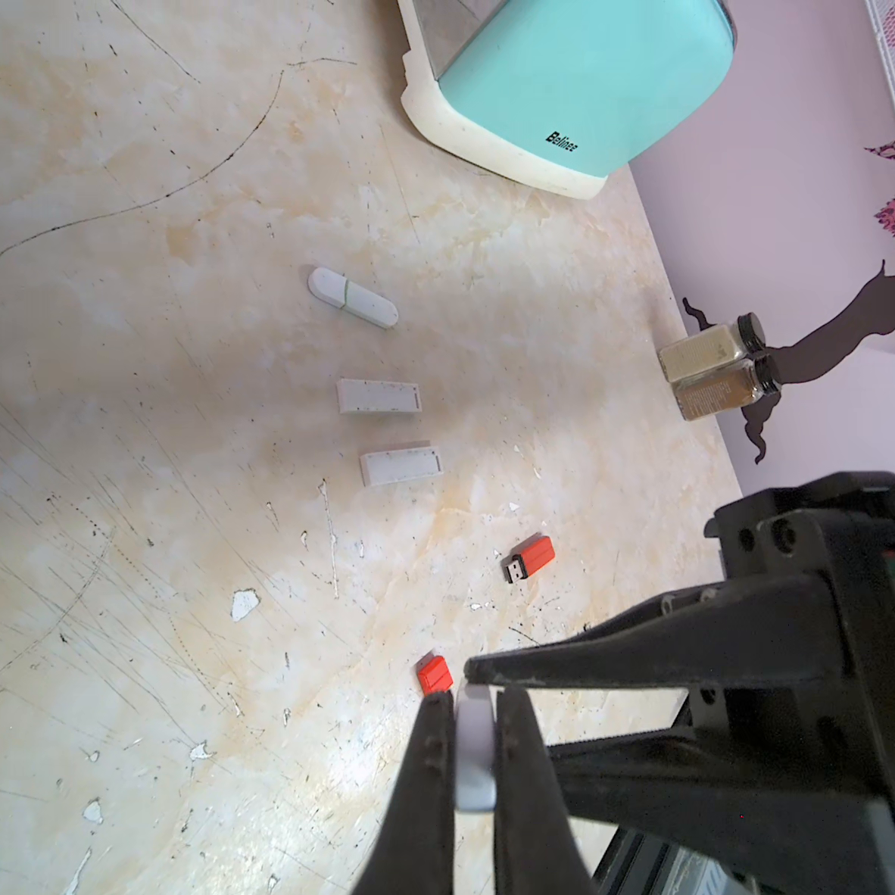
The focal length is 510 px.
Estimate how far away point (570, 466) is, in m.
0.440
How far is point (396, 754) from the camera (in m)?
0.265
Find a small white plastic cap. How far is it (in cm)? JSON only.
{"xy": [472, 705], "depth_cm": 8.8}
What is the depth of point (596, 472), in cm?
46.7
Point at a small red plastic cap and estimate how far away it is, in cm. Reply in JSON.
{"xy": [432, 673], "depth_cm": 28.4}
